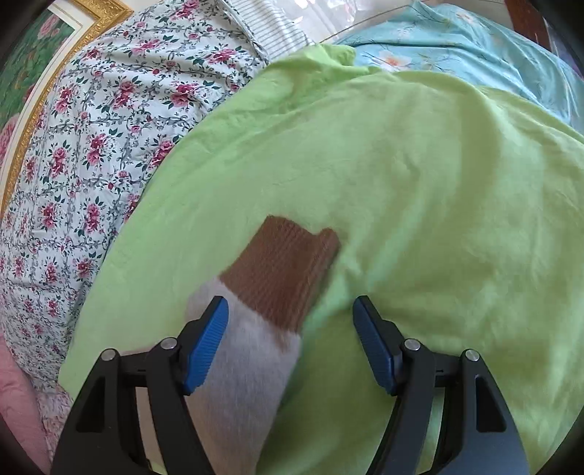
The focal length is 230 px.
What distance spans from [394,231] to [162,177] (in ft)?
1.120

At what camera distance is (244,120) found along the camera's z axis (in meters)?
0.295

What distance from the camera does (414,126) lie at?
0.482 ft

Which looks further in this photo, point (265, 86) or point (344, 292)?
point (265, 86)

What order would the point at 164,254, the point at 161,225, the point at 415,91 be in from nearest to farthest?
1. the point at 415,91
2. the point at 164,254
3. the point at 161,225

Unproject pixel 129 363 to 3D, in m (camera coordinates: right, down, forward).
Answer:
(-0.062, 0.047, 0.061)

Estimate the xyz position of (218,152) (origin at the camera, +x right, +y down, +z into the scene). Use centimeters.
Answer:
(-10.4, -13.0, 30.3)

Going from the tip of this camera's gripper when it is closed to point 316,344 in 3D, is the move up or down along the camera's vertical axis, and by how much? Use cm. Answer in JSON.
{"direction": "down", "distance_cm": 1.9}

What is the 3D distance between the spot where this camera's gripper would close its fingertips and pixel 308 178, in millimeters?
104

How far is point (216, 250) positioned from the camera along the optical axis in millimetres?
212

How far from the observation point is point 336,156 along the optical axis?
0.579 feet

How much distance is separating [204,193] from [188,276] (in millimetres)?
116

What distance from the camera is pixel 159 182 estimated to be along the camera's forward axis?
313mm

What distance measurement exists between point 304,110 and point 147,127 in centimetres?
25.4

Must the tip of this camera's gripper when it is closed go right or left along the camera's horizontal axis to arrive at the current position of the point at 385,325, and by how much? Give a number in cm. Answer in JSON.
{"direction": "right", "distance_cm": 3.8}

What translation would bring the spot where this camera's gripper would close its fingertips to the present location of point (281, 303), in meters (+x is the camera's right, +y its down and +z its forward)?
(-0.006, -0.003, -0.010)

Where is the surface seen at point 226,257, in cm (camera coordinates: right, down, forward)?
(-5.7, 1.4, 19.8)

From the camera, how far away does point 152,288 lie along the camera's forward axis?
26.2 centimetres

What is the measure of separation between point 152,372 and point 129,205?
0.357 metres

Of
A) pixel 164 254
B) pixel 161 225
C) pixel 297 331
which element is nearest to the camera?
pixel 297 331

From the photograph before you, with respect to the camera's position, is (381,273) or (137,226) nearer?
(381,273)

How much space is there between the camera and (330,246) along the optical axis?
13.1 cm

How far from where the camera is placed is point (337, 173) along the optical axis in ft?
0.545

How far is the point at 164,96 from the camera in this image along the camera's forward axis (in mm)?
269

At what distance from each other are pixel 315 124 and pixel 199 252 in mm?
184

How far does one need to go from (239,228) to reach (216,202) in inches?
2.79

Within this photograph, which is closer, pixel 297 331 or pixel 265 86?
pixel 297 331
